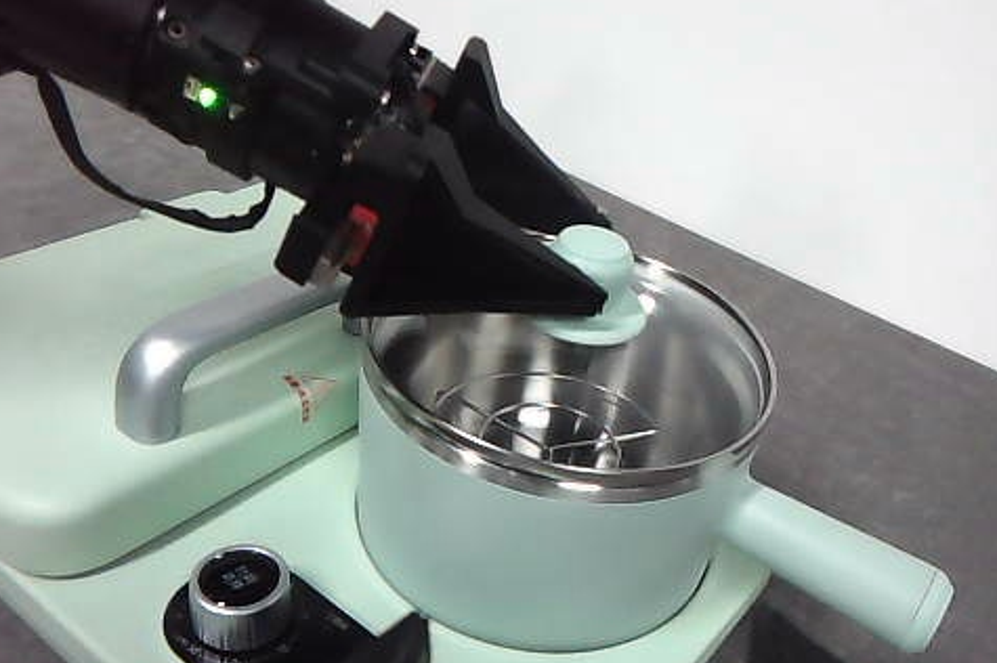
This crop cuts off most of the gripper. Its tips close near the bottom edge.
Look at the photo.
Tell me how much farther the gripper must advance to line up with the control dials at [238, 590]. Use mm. ~181 mm.
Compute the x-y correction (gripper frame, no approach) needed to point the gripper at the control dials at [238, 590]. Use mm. 122 mm to the left, 104 mm down.
